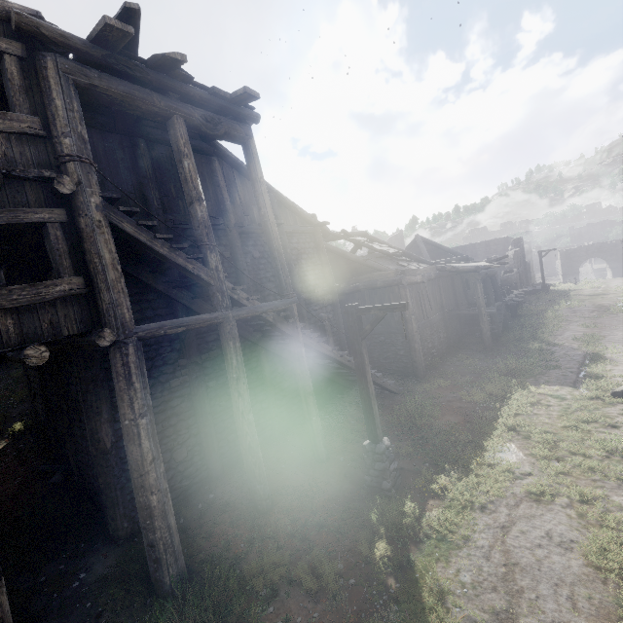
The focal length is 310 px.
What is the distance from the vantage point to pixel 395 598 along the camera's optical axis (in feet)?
17.0

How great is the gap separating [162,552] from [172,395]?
3.70m

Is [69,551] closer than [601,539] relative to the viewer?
No

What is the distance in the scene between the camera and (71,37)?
18.4 feet

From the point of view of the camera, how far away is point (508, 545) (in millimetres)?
5656

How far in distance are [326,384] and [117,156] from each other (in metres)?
10.8

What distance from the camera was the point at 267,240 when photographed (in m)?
9.24

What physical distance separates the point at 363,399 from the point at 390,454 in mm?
1616

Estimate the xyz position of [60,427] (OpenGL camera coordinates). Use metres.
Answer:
(-7.90, -3.66, -9.81)

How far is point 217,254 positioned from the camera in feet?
25.0

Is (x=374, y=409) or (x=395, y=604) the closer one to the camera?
(x=395, y=604)

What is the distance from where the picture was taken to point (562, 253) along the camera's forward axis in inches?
1876

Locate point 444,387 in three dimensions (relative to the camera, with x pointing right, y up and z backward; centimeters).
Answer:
(595, -342, -1395)

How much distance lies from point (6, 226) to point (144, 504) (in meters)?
5.34

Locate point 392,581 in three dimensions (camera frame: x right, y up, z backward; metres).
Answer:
(1.43, -4.77, -5.50)

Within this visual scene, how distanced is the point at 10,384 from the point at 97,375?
1285 centimetres

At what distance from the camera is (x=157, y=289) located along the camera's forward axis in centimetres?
850

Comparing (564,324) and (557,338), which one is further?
(564,324)

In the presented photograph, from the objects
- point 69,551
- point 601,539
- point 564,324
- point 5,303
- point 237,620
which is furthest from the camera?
point 564,324

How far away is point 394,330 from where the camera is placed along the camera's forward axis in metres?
16.0

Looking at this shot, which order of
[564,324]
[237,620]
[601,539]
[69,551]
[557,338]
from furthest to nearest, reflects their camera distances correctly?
[564,324] → [557,338] → [69,551] → [601,539] → [237,620]

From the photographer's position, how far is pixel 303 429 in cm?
1152

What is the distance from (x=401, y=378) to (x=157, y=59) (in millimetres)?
14609
